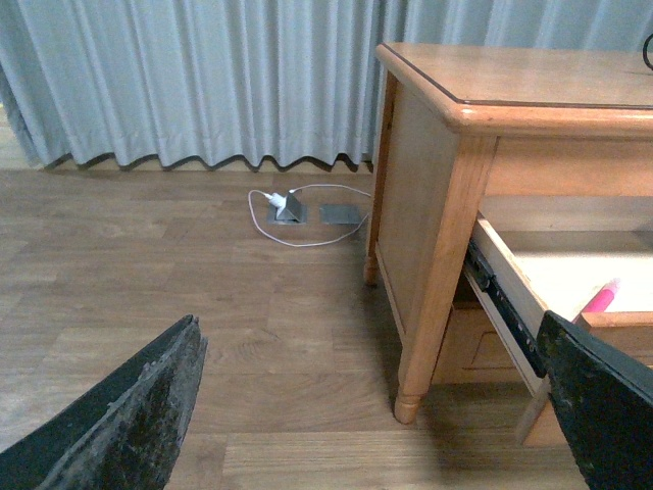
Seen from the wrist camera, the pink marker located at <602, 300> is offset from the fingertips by 29.1 centimeters right.
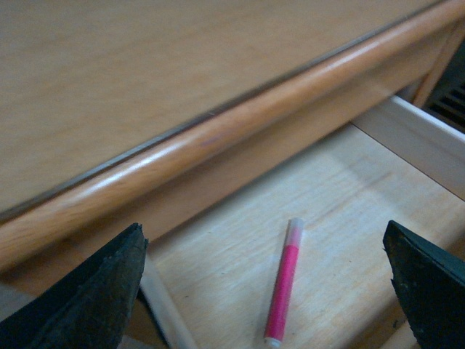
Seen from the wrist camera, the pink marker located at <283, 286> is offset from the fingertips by 4.2 centimeters right.
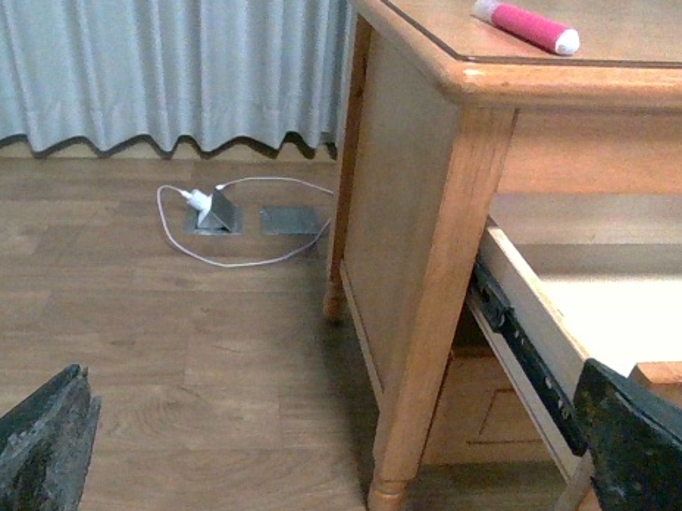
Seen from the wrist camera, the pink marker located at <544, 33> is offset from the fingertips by 16.6 centimeters right.
